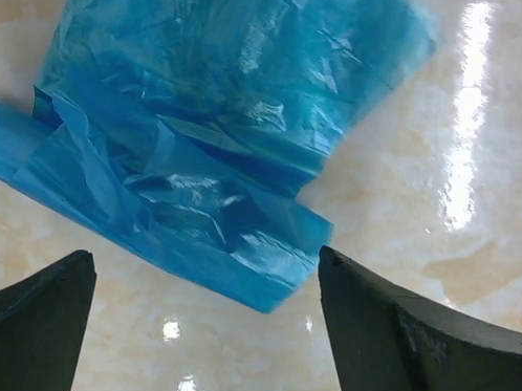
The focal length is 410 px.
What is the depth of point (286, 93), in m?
0.148
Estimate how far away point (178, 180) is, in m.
0.136
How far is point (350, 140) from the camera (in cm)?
15.8
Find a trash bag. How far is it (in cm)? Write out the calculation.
Location: (203, 79)
Opposite edges: (66, 5), (331, 150)
Span in pixels = √((331 - 66)² + (150 - 5)²) = 302 px
True span ≈ 11.0 cm
Distance = focal length · true span / span in pixels = 410 · 11.0 / 302 = 14.9 cm
